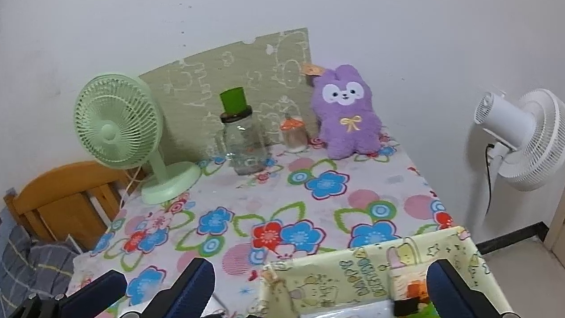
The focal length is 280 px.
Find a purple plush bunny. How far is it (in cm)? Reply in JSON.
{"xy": [350, 125], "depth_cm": 55.8}
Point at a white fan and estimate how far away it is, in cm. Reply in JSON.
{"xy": [531, 130], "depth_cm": 52.8}
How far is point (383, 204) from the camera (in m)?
0.43
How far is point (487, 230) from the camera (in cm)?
102.0
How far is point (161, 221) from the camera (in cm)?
49.7
